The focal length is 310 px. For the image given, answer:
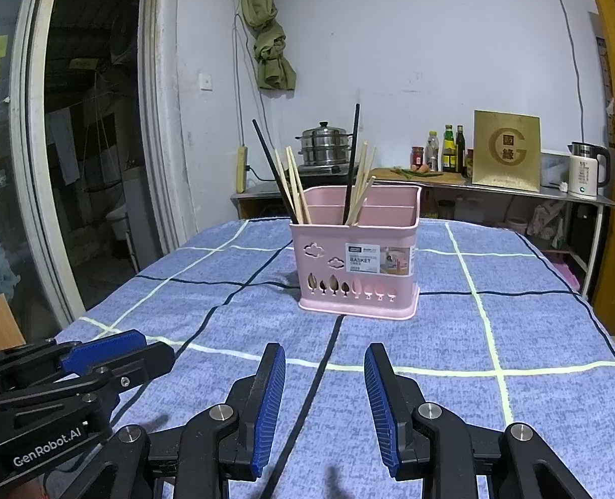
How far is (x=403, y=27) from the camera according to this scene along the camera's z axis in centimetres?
135.2

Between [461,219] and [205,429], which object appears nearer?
[205,429]

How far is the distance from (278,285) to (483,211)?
1393mm

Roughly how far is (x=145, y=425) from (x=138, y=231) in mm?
1967

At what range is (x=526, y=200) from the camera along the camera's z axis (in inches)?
51.53

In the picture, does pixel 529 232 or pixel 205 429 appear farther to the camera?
pixel 529 232

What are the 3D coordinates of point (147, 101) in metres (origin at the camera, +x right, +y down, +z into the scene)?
(-0.738, -0.692, 1.174)

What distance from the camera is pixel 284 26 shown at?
5.185 feet

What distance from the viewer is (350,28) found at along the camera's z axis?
146.4 centimetres

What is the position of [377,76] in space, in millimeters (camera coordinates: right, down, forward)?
(377, -981, 1519)

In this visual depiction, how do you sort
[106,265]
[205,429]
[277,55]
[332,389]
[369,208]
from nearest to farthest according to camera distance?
1. [205,429]
2. [332,389]
3. [369,208]
4. [277,55]
5. [106,265]

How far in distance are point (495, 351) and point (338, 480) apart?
20.0 centimetres

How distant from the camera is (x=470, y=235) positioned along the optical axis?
0.582 meters

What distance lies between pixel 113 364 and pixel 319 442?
0.155 meters

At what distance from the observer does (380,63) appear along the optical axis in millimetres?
1485

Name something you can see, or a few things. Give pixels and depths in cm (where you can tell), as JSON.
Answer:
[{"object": "white kettle", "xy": [584, 176]}, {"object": "blue checked cloth", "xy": [501, 415], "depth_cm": 18.5}]

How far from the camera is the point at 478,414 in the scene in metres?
0.192

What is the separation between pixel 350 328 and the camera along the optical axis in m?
0.332
